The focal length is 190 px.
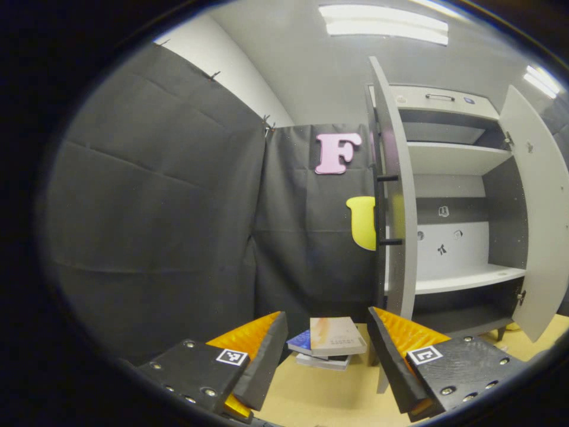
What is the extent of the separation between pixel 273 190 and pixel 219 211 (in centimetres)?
38.6

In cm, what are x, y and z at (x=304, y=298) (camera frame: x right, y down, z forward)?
(9.2, 52.0, 92.4)

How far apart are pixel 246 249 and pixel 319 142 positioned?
2.791ft

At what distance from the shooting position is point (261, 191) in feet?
3.869

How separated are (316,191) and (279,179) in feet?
0.840

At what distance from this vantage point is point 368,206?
881 mm

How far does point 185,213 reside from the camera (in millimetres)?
727

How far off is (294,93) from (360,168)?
235.4 centimetres

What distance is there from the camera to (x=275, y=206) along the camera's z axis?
111.0 cm

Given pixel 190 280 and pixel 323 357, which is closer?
pixel 323 357

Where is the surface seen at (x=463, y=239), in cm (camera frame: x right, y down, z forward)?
(69.4, 11.7, 49.2)

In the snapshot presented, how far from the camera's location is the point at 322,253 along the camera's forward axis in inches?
36.95

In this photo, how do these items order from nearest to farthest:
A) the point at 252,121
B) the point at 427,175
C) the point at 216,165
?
the point at 427,175 < the point at 216,165 < the point at 252,121

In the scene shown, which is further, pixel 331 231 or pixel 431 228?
pixel 331 231

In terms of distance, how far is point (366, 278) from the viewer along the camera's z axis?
0.806 metres

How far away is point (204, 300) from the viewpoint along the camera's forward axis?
2.323 feet

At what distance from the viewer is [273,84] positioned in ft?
7.470

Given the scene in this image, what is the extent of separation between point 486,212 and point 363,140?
834 mm

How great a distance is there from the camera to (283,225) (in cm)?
106.1

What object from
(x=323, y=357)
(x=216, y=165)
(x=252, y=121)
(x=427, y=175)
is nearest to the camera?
(x=323, y=357)

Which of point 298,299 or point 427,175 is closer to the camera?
point 427,175

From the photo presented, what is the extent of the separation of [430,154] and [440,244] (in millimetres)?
394

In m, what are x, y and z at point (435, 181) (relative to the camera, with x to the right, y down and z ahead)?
(0.605, -0.158, 0.579)
